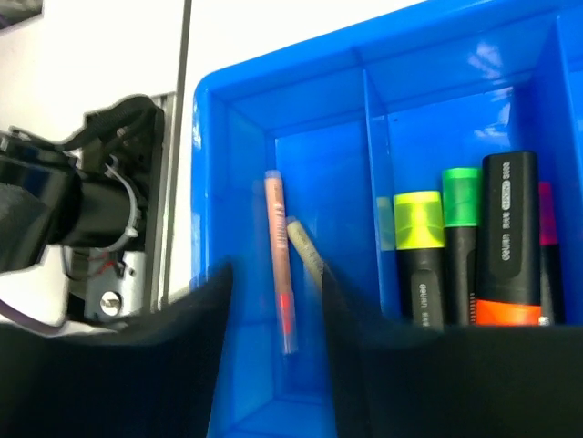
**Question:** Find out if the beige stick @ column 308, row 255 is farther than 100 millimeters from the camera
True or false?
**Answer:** true

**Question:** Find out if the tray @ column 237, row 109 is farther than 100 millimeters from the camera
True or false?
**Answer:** true

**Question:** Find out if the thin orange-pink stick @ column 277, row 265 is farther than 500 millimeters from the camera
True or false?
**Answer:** false

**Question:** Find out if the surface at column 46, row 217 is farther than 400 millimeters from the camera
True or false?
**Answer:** false

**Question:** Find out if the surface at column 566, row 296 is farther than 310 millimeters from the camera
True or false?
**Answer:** false

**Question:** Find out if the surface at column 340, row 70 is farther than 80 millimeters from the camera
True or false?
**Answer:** true

